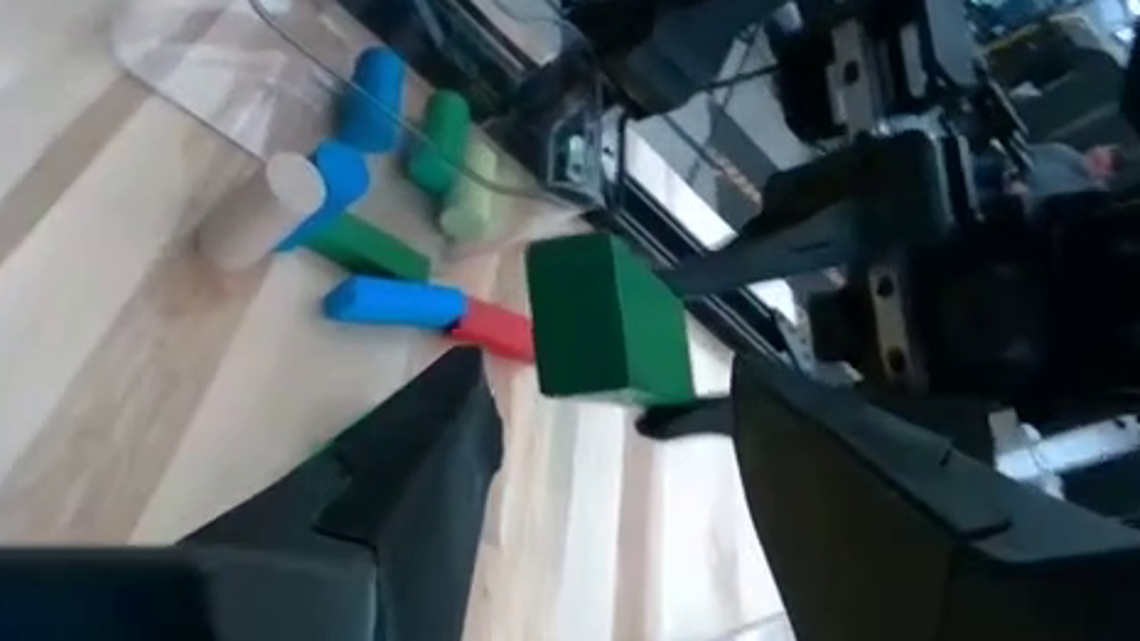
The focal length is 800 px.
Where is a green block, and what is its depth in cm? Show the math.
Pixel: (610, 327)
Endpoints: (600, 235), (617, 399)
Size in pixels = √((617 - 600)² + (399 - 235)²) = 165 px
Physical size ≈ 2.3 cm
Depth = focal length · physical size / size in pixels = 800 · 2.3 / 165 = 11.2 cm
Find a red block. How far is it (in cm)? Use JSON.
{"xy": [495, 327], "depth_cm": 47.0}
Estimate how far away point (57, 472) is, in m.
0.278
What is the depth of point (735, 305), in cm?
73.0
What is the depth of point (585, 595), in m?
0.444
